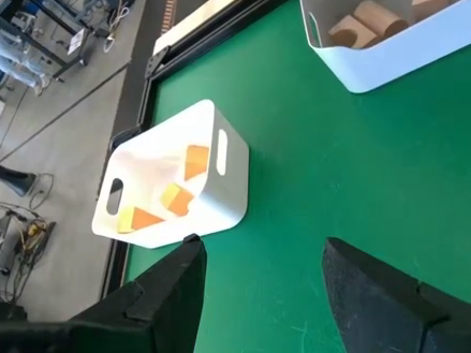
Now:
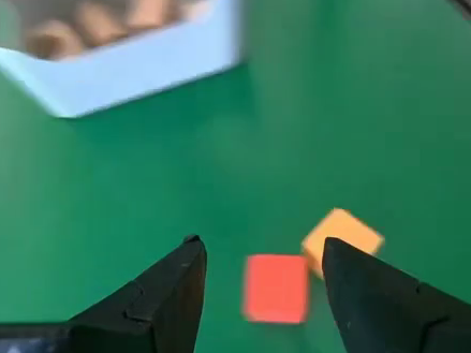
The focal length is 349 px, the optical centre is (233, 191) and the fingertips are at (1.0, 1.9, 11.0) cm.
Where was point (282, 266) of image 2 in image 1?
out of view
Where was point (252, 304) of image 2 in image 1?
out of view
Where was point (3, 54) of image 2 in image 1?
[328, 51]
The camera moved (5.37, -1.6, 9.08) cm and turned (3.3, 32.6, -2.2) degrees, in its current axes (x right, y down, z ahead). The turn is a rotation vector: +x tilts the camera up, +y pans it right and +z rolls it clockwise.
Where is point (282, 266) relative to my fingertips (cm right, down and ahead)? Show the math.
In image 1: out of view, so can't triangulate
Depth by eye ≈ 18.4 cm
Right of the camera = (x - centre x) * depth / focal length = (282 - 233) * 18.4 / 349 = 2.6 cm
Down from the camera = (y - centre y) * depth / focal length = (266 - 191) * 18.4 / 349 = 4.0 cm
From the fingertips = (right, down, depth) - fingertips = (2.6, 4.0, 18.4) - (1.0, 1.9, 11.0) = (1.6, 2.1, 7.4) cm
Is that point where the fingertips would close? no
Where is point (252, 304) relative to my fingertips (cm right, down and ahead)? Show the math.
In image 1: out of view, so can't triangulate
Depth by eye ≈ 18.2 cm
Right of the camera = (x - centre x) * depth / focal length = (252 - 233) * 18.2 / 349 = 1.0 cm
Down from the camera = (y - centre y) * depth / focal length = (304 - 191) * 18.2 / 349 = 5.9 cm
From the fingertips = (right, down, depth) - fingertips = (1.0, 5.9, 18.2) - (1.0, 1.9, 11.0) = (0.0, 4.0, 7.2) cm
Is that point where the fingertips would close? no
